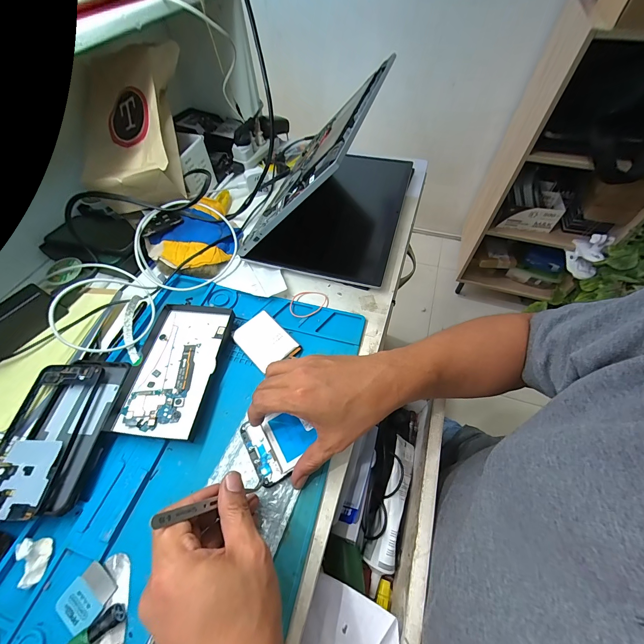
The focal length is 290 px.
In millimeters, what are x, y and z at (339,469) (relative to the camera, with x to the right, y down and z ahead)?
(20, 163, 324)

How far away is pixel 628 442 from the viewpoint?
18.8 centimetres

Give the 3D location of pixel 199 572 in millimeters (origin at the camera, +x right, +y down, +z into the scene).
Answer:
(-81, 165, 193)

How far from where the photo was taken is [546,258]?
3.681 ft

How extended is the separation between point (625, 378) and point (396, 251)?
343 mm

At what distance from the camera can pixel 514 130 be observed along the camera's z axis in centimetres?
85.7

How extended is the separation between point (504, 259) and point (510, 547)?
3.835 feet

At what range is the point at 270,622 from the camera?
19.1 centimetres

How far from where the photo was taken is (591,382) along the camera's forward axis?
23.8 centimetres

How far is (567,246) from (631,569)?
114.6cm

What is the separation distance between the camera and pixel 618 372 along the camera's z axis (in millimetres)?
220

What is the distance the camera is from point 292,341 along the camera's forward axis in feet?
1.319

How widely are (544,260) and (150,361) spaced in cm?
134.2

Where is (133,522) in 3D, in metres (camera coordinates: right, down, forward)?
(-0.191, 0.202, 0.296)

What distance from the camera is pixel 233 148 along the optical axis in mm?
656

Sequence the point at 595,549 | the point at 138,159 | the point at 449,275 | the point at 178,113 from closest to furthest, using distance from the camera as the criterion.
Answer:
the point at 595,549 < the point at 138,159 < the point at 178,113 < the point at 449,275

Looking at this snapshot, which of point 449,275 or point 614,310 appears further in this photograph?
point 449,275

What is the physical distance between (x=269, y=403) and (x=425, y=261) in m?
1.430

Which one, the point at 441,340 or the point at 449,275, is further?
the point at 449,275

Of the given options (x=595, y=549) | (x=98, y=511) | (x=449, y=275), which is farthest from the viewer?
(x=449, y=275)

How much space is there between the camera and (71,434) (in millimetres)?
331

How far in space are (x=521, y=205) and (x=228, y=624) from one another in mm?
1218

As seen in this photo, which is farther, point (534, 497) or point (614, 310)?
point (614, 310)
